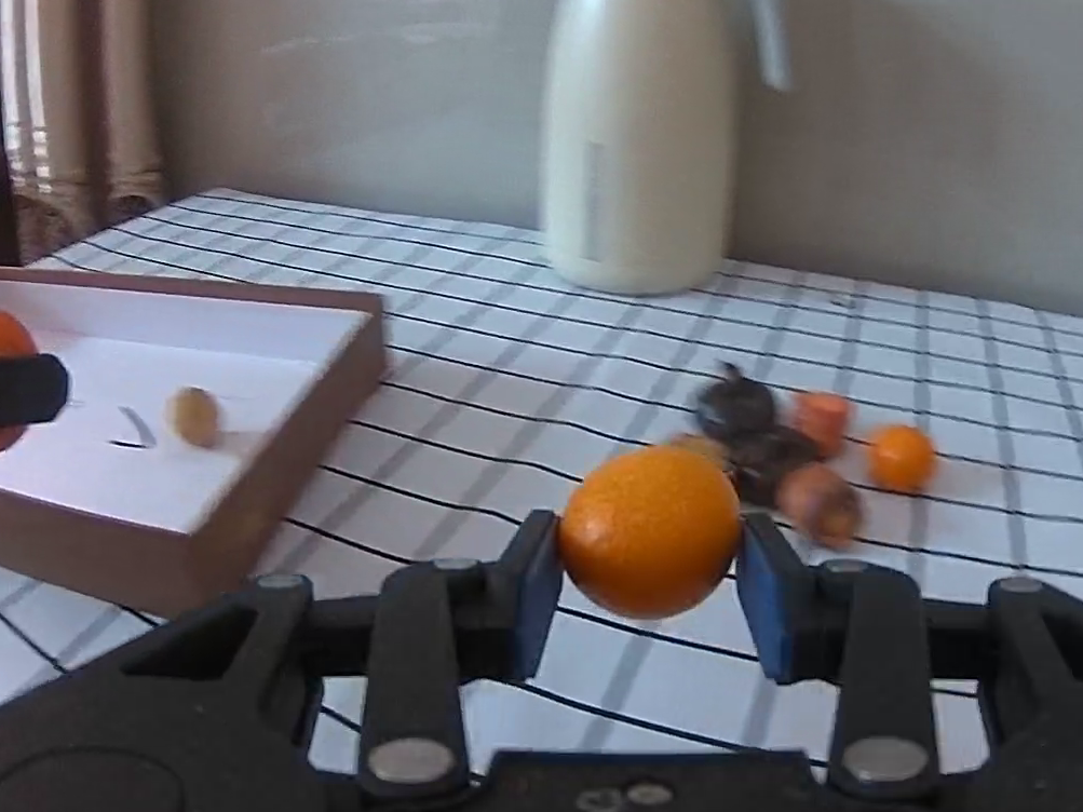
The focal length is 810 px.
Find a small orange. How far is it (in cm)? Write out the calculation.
Pixel: (649, 530)
Opposite edges: (573, 491), (726, 567)
Size in pixels = √((726 - 573)² + (567 - 491)²) = 171 px
Actual size ≈ 2.9 cm
Depth = focal length × actual size / size in pixels = 810 × 2.9 / 171 = 13.7 cm
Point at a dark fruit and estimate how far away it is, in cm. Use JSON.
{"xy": [733, 408], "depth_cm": 38.9}
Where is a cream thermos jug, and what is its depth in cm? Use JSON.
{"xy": [637, 164], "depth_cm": 52.2}
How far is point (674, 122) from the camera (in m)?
0.515
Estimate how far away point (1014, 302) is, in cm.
60.3
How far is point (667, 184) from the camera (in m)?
0.531
